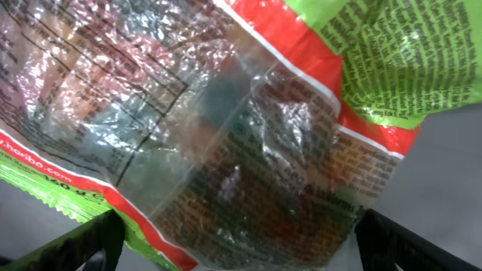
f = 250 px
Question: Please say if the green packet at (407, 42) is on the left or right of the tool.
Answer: Right.

